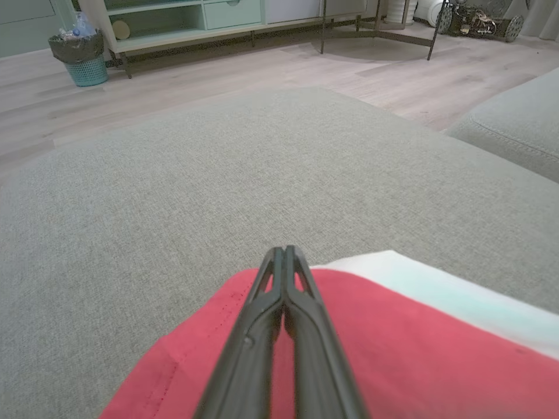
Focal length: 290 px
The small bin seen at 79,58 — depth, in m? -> The small bin seen at 79,58 sits about 1.518 meters away.
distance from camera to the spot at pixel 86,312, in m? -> I'd say 0.170 meters.
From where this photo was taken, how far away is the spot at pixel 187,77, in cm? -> It's roughly 174.7 centimeters from the lens.
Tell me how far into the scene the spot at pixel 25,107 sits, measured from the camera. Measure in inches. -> Roughly 58.0 inches from the viewpoint.
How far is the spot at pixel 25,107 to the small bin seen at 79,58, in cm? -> Looks like 37.4 centimeters.
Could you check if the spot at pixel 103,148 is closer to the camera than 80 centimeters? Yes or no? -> yes
